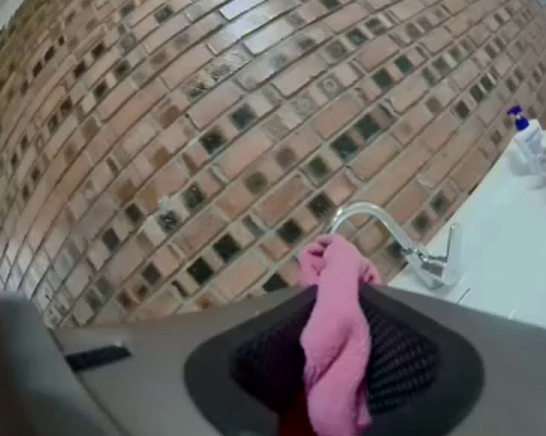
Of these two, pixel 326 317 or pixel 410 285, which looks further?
pixel 410 285

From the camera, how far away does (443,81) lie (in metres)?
0.373

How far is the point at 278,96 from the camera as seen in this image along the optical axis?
42.5 cm

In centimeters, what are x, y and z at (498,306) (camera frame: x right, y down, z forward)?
(39.7, 19.7, 28.6)

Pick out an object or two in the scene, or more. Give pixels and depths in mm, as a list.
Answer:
- faucet (403, 242): 373 mm

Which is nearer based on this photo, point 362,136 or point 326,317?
point 326,317

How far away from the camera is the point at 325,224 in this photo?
45.1 centimetres

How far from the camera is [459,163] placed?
15.76 inches

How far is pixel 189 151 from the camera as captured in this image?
45.9cm

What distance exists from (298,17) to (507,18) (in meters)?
0.758

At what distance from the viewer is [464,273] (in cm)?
34.2

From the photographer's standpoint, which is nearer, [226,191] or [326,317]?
[326,317]

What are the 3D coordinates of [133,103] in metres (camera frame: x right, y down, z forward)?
(-0.330, -0.237, 0.460)

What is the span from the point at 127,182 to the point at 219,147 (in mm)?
225

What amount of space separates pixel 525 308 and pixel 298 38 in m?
0.746

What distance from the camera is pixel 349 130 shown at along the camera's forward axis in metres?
0.419

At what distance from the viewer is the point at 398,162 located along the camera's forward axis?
0.417 m

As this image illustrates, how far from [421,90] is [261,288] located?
57.4cm
